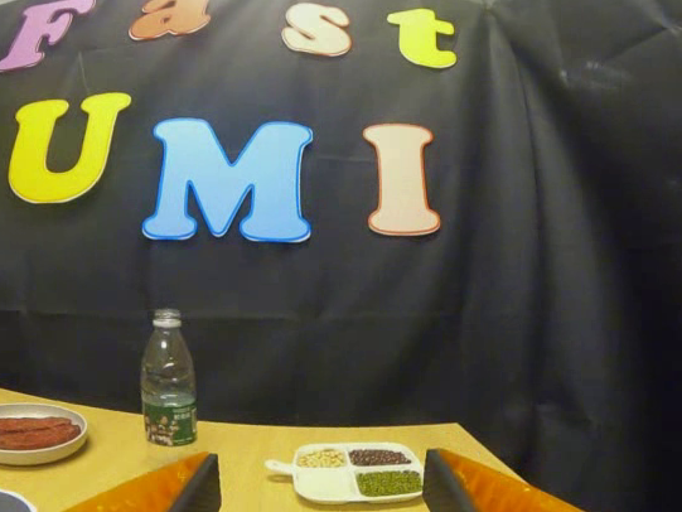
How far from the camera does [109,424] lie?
1.751 ft

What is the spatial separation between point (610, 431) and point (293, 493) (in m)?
0.626

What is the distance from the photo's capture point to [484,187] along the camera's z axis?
0.877 meters

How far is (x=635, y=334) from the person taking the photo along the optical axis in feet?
2.012

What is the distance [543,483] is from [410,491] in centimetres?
55.1

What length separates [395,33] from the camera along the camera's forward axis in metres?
0.971

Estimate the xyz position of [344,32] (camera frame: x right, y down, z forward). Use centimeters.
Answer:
(1.4, -68.2, 94.4)

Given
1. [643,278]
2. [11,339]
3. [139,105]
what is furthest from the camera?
[139,105]

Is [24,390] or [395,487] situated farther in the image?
[24,390]

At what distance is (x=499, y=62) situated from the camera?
905 mm

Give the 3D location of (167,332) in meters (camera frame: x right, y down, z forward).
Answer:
(-0.194, 0.094, 0.425)

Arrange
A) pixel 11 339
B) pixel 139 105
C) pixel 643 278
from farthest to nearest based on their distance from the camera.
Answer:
pixel 139 105 > pixel 11 339 > pixel 643 278

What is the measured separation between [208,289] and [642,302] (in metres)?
0.839

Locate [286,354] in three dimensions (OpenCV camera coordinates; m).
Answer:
(-0.110, 0.230, 0.814)

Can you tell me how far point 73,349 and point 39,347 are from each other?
0.301 ft

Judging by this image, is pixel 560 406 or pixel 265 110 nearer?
pixel 560 406

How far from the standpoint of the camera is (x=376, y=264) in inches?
33.91

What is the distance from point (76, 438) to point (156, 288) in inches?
16.88

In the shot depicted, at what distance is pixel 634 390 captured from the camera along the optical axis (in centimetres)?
59.5

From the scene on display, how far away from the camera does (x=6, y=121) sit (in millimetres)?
756

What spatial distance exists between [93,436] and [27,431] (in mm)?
110

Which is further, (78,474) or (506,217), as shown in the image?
(506,217)

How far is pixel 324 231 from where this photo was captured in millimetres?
858
